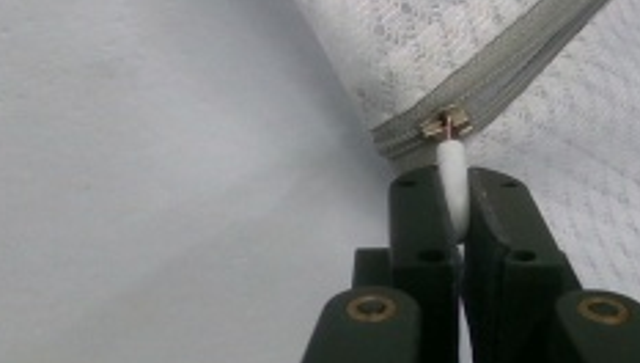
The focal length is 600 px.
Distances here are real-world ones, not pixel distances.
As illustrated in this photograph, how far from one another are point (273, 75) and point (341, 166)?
0.025 meters

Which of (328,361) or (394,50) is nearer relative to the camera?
(328,361)

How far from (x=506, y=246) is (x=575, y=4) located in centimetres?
9.2

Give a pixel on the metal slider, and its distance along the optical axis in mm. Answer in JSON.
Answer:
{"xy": [443, 125], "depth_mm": 119}

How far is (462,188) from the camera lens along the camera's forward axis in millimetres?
105

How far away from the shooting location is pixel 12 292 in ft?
0.373

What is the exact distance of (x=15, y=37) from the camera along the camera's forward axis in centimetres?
13.1

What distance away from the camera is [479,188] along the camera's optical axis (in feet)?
0.329

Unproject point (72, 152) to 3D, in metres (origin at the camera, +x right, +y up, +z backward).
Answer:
(-0.047, 0.005, -0.124)

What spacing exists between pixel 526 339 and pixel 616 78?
0.337 ft

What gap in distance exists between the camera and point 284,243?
12.4 cm

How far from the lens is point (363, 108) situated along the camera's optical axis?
119 mm

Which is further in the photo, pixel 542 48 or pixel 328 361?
pixel 542 48

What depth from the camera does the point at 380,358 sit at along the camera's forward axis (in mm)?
65

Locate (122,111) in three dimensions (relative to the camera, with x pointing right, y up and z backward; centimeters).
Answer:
(-3.9, 1.4, -12.9)

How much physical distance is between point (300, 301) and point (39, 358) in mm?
47

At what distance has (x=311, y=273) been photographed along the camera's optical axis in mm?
123
